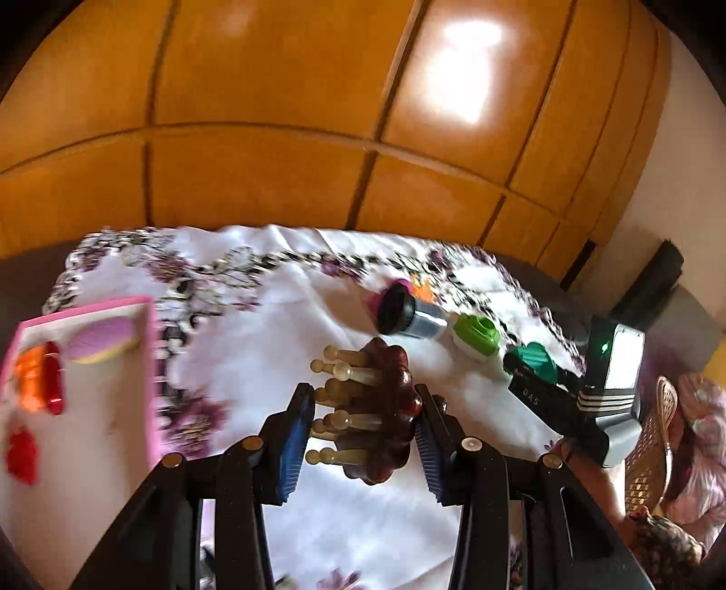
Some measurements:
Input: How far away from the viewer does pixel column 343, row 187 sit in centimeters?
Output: about 46.4 cm
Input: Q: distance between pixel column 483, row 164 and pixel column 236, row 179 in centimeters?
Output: about 51.3 cm
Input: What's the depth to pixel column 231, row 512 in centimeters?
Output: about 4.7 cm
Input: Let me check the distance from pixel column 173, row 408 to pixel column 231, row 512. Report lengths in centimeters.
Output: about 17.1 cm
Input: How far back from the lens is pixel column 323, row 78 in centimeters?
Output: about 30.5 cm
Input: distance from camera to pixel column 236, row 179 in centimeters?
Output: about 37.8 cm
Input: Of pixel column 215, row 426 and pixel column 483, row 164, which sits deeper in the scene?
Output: pixel column 483, row 164
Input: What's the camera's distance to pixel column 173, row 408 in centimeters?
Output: about 17.0 cm
